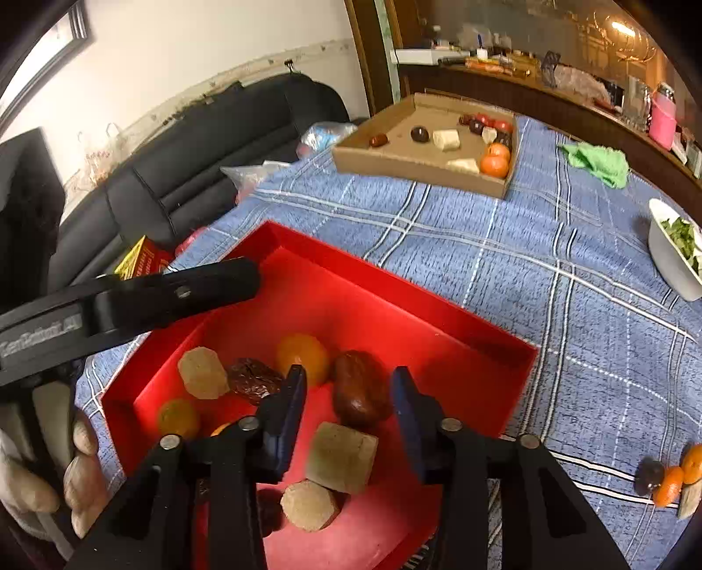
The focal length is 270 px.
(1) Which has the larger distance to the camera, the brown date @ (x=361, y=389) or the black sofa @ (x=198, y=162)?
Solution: black sofa
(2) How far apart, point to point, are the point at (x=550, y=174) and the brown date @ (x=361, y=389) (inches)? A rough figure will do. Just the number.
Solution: 15
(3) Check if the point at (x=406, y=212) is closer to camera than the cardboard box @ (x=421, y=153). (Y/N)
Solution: Y
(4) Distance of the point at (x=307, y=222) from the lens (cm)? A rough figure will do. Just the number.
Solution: 27
